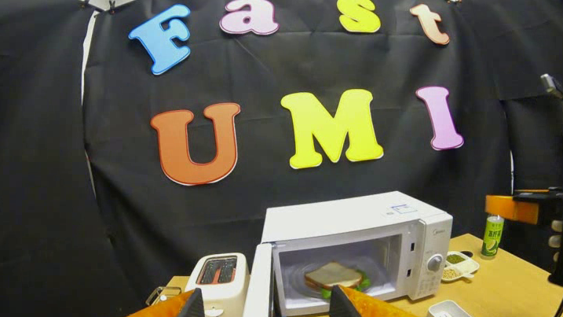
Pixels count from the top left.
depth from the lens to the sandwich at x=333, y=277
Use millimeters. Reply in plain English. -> Relative to the camera, the sandwich at x=333, y=277 sits at a depth of 504 millimeters.
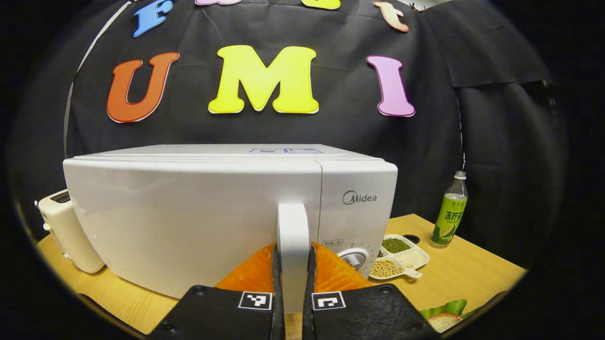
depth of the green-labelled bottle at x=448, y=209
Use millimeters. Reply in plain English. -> Relative to the camera, the green-labelled bottle at x=448, y=209 sits at a depth of 297 millimeters.
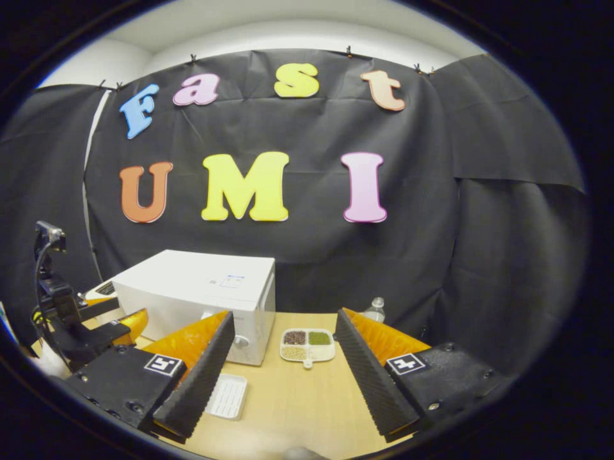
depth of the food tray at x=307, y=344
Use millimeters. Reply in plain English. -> Relative to the camera, the food tray at x=307, y=344 sits at a depth of 523 millimeters.
